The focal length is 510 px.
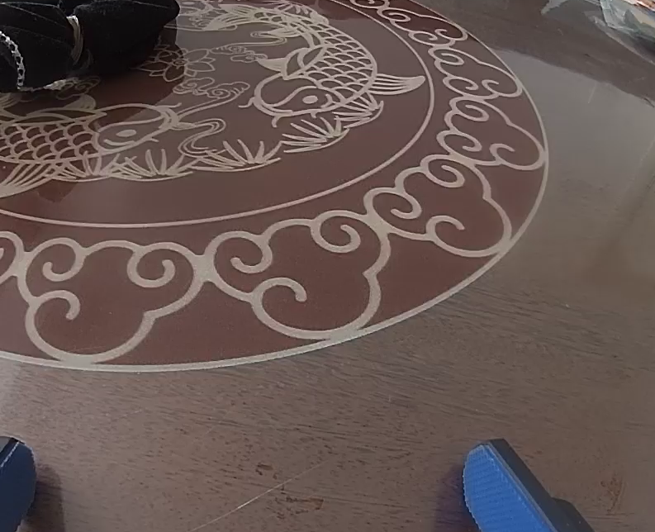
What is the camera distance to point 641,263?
17.6 centimetres

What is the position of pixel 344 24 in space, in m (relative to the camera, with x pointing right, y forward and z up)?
(0.013, 0.267, 0.137)

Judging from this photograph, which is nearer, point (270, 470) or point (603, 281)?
point (270, 470)

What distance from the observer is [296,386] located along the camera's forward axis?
4.96 inches

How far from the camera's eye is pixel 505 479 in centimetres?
9.5

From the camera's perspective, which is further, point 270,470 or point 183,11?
point 183,11

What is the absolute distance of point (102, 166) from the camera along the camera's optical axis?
0.170m

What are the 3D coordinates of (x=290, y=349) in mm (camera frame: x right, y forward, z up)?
(-10, 132, -22)

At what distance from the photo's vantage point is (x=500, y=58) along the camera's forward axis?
26.7cm

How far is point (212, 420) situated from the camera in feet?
0.384

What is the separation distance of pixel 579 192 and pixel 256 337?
150 millimetres

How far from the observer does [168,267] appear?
0.145 m

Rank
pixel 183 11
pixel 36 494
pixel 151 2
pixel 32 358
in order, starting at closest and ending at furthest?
pixel 36 494 < pixel 32 358 < pixel 151 2 < pixel 183 11

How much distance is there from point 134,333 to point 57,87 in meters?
0.145

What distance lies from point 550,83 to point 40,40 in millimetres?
258

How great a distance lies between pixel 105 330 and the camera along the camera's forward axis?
0.421 ft

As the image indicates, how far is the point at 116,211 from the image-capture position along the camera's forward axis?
0.157 meters

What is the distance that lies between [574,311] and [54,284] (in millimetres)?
164

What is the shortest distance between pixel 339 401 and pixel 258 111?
127 mm

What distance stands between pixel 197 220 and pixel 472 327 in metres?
0.090

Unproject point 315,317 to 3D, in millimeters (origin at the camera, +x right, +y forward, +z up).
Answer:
(-3, 140, -14)

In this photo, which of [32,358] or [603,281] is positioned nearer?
[32,358]

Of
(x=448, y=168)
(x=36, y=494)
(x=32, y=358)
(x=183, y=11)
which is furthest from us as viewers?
(x=183, y=11)
